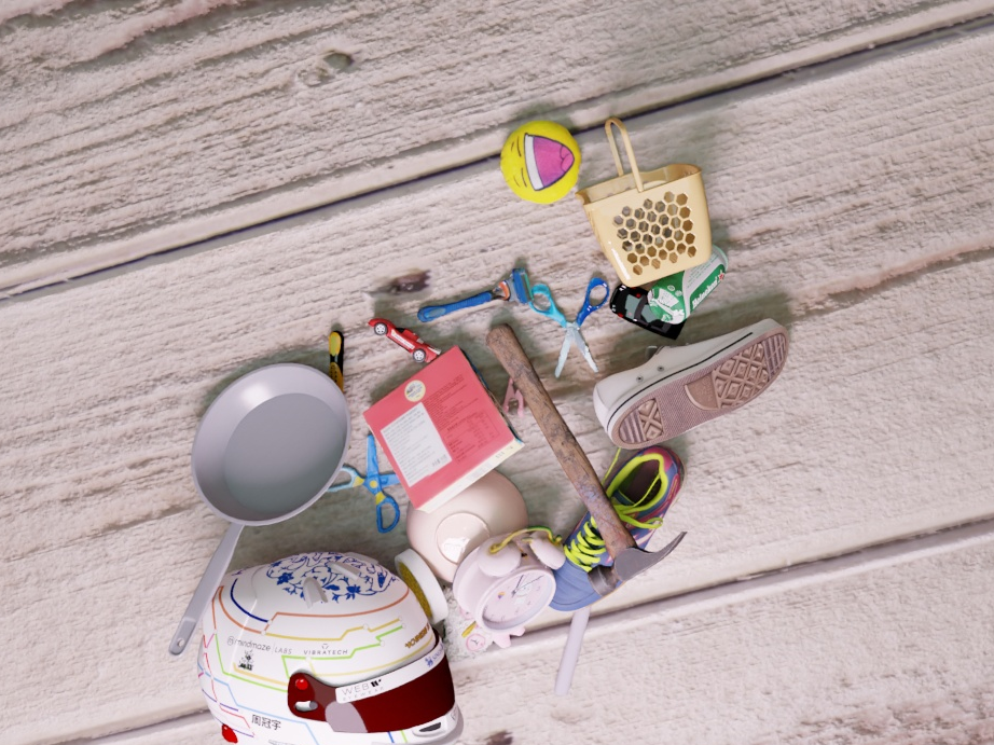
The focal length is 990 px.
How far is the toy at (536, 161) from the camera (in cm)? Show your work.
Opposite edges: (541, 120), (540, 204)
True size across the view ≈ 9.7 cm
Size in pixels = sqrt((541 - 540)^2 + (204 - 120)^2) = 84 px
Depth = focal length * true size / size in pixels = 990 * 9.7 / 84 = 114.3 cm
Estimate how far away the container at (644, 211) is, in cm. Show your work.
Opposite edges: (620, 119), (621, 283)
True size across the view ≈ 17.7 cm
Size in pixels = sqrt((621 - 620)^2 + (283 - 119)^2) = 164 px
Depth = focal length * true size / size in pixels = 990 * 17.7 / 164 = 106.8 cm
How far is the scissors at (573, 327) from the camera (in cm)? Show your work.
Opposite edges: (594, 276), (594, 372)
True size across the view ≈ 11.4 cm
Size in pixels = 372 - 276 = 96 px
Depth = focal length * true size / size in pixels = 990 * 11.4 / 96 = 117.6 cm
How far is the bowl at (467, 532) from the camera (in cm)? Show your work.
Opposite edges: (417, 553), (512, 482)
True size across the view ≈ 14.2 cm
Size in pixels = sqrt((512 - 417)^2 + (553 - 482)^2) = 119 px
Depth = focal length * true size / size in pixels = 990 * 14.2 / 119 = 118.1 cm
